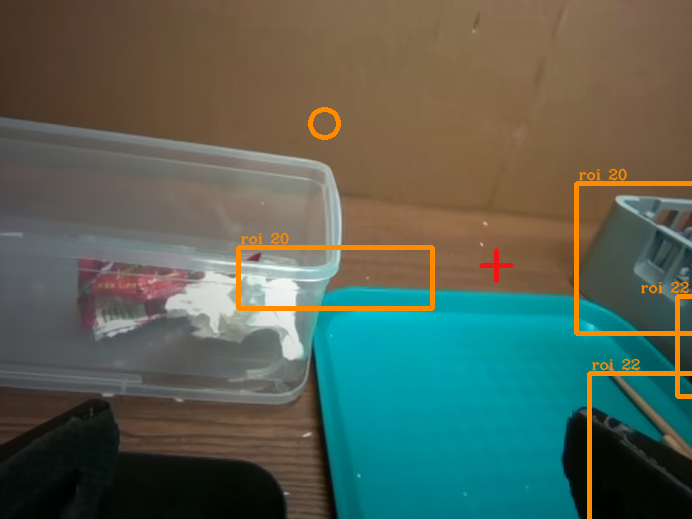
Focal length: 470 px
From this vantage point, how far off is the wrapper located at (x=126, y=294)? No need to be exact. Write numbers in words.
two hundred sixty-three millimetres

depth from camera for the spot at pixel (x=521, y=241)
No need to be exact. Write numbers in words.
five hundred ninety-six millimetres

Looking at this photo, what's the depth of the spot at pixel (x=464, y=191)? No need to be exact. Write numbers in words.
six hundred forty-one millimetres

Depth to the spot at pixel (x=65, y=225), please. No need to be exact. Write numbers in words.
four hundred sixteen millimetres

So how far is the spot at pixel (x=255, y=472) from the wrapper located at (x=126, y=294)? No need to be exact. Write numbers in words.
one hundred twenty-four millimetres

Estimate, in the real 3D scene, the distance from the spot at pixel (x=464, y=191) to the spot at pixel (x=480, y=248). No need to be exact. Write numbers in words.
one hundred fifteen millimetres

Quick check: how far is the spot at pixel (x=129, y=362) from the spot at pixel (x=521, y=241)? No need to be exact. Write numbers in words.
four hundred seventy-nine millimetres

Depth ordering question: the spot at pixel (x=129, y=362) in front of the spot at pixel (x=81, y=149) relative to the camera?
yep

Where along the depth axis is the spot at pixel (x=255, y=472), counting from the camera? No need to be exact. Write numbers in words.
two hundred fourteen millimetres

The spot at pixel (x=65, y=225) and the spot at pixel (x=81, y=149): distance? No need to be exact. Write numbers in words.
seventy-seven millimetres

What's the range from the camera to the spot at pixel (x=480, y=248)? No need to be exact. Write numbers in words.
five hundred fifty-nine millimetres

